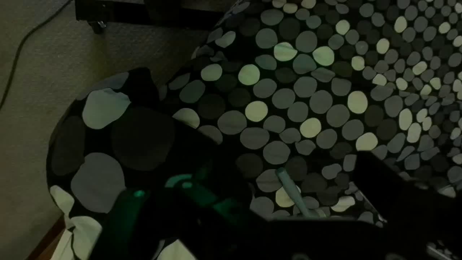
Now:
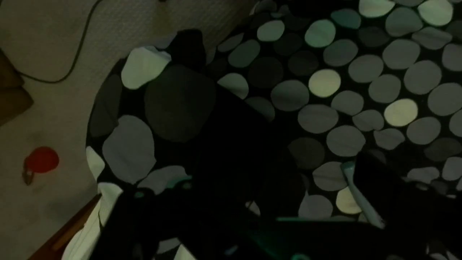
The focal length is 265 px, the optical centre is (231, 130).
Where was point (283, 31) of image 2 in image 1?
[221, 72]
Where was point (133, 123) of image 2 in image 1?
[100, 159]
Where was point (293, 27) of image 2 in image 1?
[229, 70]
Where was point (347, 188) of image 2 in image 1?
[282, 188]
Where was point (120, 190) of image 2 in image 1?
[95, 222]
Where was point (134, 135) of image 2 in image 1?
[103, 169]
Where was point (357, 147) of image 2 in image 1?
[285, 156]
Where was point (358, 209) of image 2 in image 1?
[292, 203]
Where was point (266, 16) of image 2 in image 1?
[206, 60]
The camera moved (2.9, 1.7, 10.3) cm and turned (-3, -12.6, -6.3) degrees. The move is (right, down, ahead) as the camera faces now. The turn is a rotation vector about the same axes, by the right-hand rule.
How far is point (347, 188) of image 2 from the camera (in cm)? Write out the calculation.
Match in image 1: (282, 188)
Lens distortion: small
With the camera's turn undone = (282, 188) rotated by (3, 12.6, 6.3) degrees = (339, 186)
Shift in x = 339 − 347 = -8 px, too small to triangulate
Estimated depth ≈ 37.0 cm
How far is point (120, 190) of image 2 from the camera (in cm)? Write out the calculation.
Match in image 1: (95, 222)
Lens distortion: small
With the camera's turn undone = (95, 222) rotated by (3, 12.6, 6.3) degrees = (156, 189)
Shift in x = 156 − 120 = 36 px
Pixels from centre = 156 − 231 = -75 px
Depth = (focal length × move right − pixels from centre × move ahead) / shift = (265 × 2.9 − (-75) × 10.3) / 36 = (768.5 − (-772.5)) / 36 = 1541 / 36 = 42.8 cm
